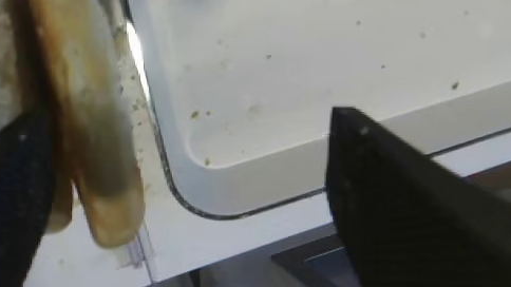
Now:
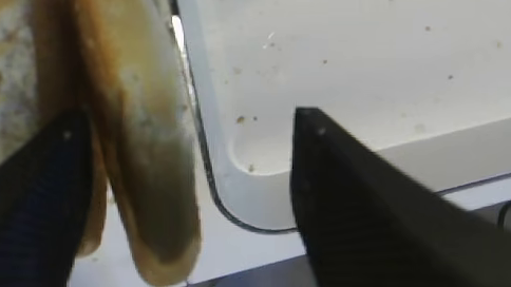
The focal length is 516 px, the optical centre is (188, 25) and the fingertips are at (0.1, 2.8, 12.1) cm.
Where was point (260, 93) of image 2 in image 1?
[211, 89]
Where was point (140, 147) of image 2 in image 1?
[82, 109]
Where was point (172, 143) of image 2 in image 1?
[108, 105]
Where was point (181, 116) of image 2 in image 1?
[117, 83]
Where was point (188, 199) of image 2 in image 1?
[127, 156]
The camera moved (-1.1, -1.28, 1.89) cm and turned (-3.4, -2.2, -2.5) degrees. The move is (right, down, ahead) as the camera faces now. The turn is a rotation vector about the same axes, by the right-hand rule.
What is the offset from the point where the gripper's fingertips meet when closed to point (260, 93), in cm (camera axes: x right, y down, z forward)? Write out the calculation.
In image 1: (211, 89)
Lens distortion: small
Corrected for the turn = (211, 89) rotated by (3.4, 2.2, 2.5) degrees = (229, 60)
Disparity in y = 60 - 93 = -33 px
Pixels from centre = 60 - 25 = 35 px
Depth = (focal length * move down - pixels from centre * move ahead) / disparity = (516 * (-1.28) - 35 * 1.89) / (-33) = (-660.48 - 66.15) / (-33) = -726.63 / (-33) = 22.0 cm
Right of the camera = (x - centre x) * depth / focal length = (260 - 188) * 22.0 / 516 = 3.1 cm
Down from the camera = (y - centre y) * depth / focal length = (93 - 25) * 22.0 / 516 = 2.9 cm
Offset = (right, down, depth) - fingertips = (3.1, 2.9, 22.0) - (0.1, 2.8, 12.1) = (3.0, 0.1, 9.9) cm
Between the fingers? no
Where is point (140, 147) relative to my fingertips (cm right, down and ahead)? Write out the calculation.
In image 1: (82, 109)
Lens distortion: small
Corrected for the turn = (82, 109) rotated by (3.4, 2.2, 2.5) degrees = (100, 73)
Disparity in y = 73 - 147 = -74 px
Pixels from centre = 73 - 25 = 48 px
Depth = (focal length * move down - pixels from centre * move ahead) / disparity = (516 * (-1.28) - 48 * 1.89) / (-74) = (-660.48 - 90.72) / (-74) = -751.2 / (-74) = 10.2 cm
Right of the camera = (x - centre x) * depth / focal length = (140 - 188) * 10.2 / 516 = -0.9 cm
Down from the camera = (y - centre y) * depth / focal length = (147 - 25) * 10.2 / 516 = 2.4 cm
Offset = (right, down, depth) - fingertips = (-0.9, 2.4, 10.2) - (0.1, 2.8, 12.1) = (-1.0, -0.4, -1.9) cm
Between the fingers? maybe
